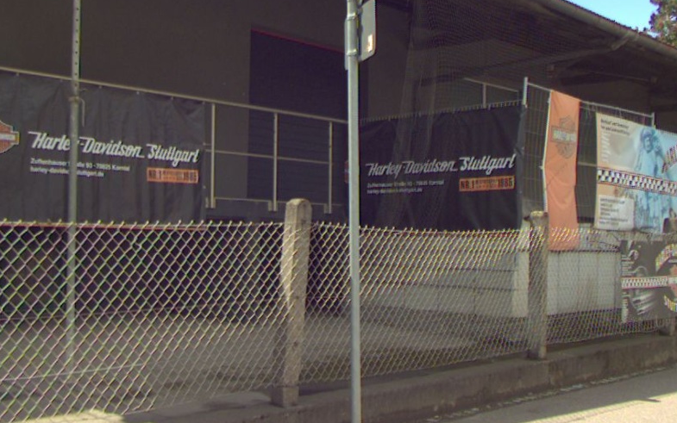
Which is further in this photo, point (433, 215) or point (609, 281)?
point (609, 281)

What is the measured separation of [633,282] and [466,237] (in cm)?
190

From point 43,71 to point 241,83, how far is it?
3.12 metres

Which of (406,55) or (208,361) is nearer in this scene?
(208,361)

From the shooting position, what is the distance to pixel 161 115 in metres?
9.04

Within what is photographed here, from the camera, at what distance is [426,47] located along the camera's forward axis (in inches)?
608

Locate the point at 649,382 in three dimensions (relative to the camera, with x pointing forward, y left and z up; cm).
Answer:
(828, -282, -152)

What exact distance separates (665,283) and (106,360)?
5987 mm

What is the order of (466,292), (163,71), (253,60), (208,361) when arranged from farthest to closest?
(253,60), (163,71), (466,292), (208,361)

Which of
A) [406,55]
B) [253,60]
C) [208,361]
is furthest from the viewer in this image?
[406,55]

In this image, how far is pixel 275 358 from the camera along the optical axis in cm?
761

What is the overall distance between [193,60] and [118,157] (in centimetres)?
323

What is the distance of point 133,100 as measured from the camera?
8720 mm

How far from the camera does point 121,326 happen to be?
30.2 ft

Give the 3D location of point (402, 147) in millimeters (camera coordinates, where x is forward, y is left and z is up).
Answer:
(10453, -728, 735)

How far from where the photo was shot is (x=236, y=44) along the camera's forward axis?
475 inches

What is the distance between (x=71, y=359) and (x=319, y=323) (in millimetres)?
4310

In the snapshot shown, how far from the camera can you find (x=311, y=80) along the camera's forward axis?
13660mm

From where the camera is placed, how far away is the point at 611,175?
36.9ft

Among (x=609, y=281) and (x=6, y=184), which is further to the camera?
(x=609, y=281)

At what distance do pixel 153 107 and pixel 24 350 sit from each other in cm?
285

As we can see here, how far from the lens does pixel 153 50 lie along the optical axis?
10993 millimetres

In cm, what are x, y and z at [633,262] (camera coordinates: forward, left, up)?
(901, -291, -49)
